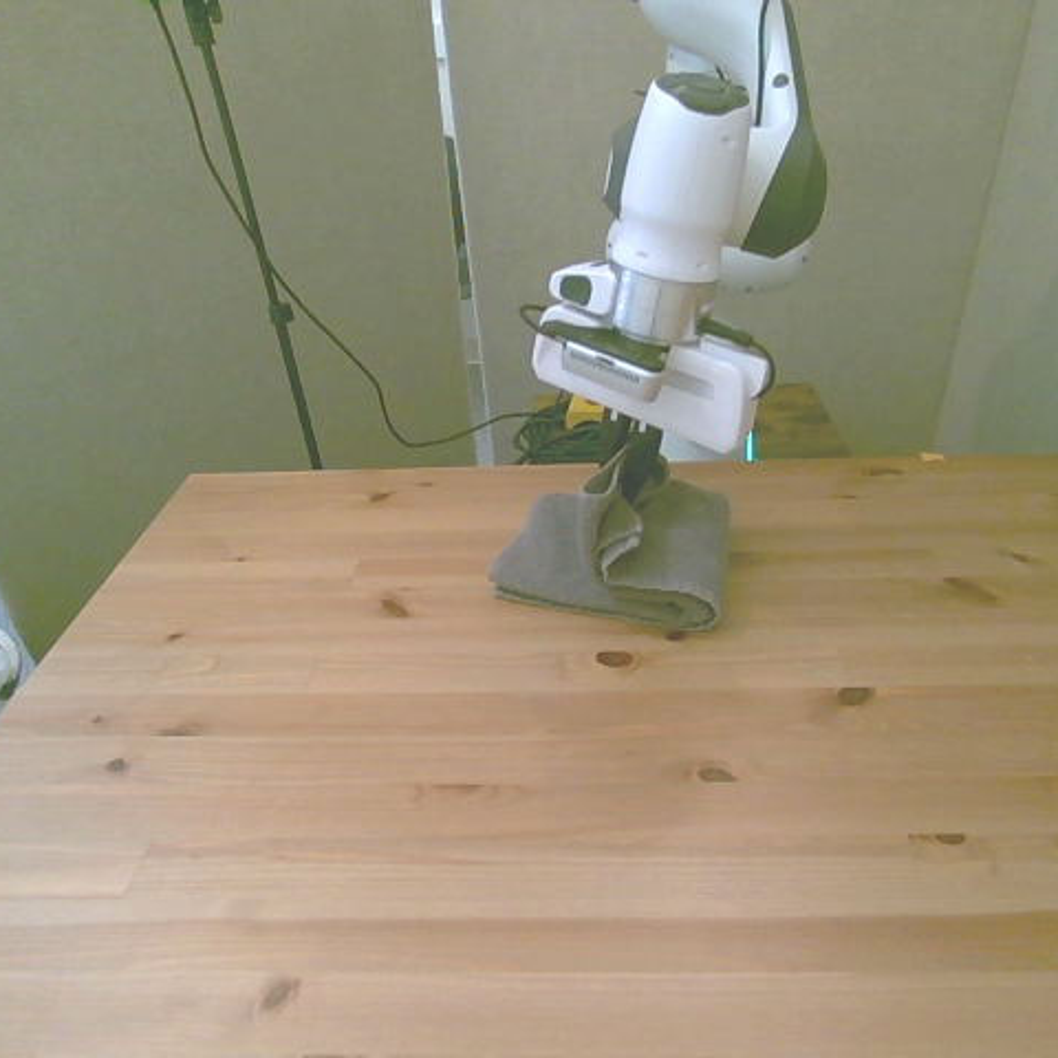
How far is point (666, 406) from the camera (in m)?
0.703
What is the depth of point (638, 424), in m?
0.733
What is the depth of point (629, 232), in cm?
64.4
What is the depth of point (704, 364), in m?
0.671
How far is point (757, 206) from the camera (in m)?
0.691
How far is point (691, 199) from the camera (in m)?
0.611
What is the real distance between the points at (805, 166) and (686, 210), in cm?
13.7
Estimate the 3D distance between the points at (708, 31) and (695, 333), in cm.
31.1
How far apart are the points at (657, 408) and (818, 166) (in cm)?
23.0
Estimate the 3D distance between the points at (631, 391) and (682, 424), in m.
0.052
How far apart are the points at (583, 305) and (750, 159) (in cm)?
17.3
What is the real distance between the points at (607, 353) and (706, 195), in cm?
15.5
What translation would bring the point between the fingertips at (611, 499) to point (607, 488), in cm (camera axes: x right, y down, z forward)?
-0.5, -0.9, -1.6
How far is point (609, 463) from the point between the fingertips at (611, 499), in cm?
4.1
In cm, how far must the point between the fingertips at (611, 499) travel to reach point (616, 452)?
5.3
